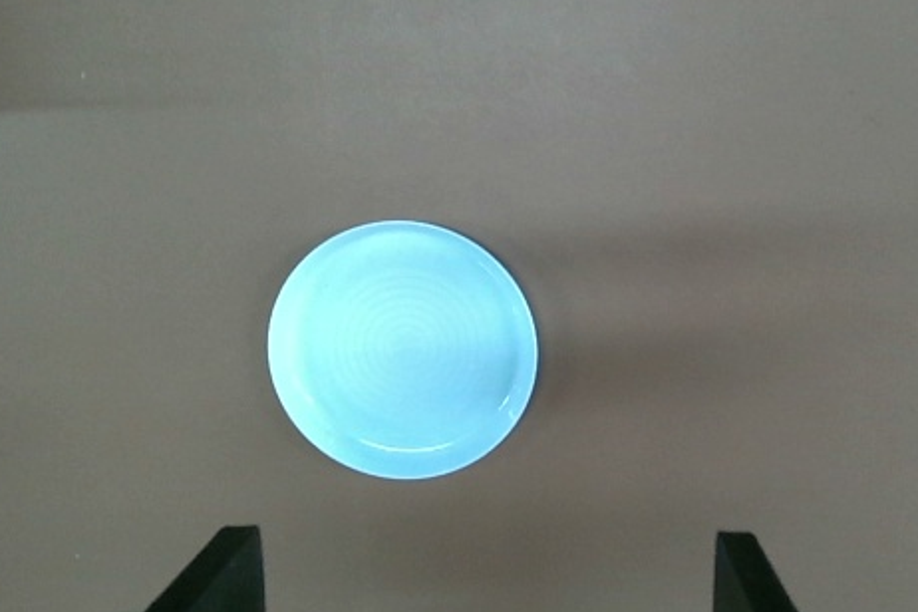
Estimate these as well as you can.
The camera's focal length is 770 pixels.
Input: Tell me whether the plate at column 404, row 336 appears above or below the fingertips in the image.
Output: above
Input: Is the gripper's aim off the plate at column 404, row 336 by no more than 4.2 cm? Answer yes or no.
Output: no
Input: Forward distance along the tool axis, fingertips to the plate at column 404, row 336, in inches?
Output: 14.8 in
